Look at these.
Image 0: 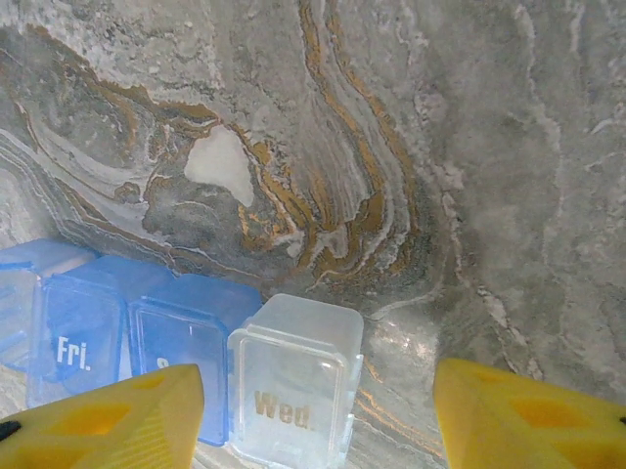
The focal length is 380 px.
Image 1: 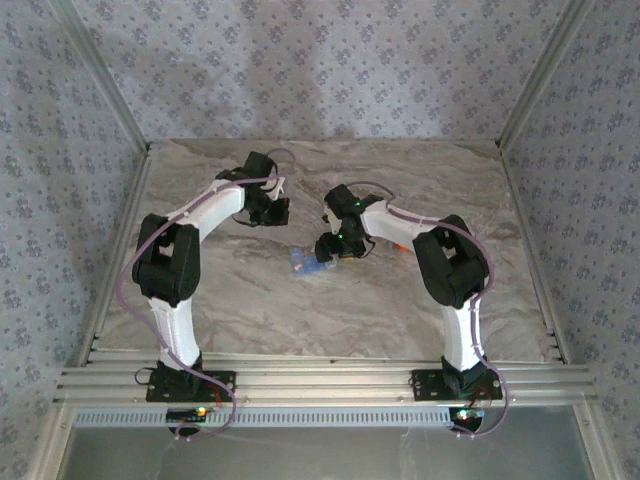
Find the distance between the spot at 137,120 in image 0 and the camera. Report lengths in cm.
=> 10.5
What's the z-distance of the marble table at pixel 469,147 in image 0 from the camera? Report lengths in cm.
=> 8.1
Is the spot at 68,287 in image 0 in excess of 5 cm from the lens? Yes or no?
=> Yes.
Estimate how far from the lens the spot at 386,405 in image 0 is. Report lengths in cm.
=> 10.7
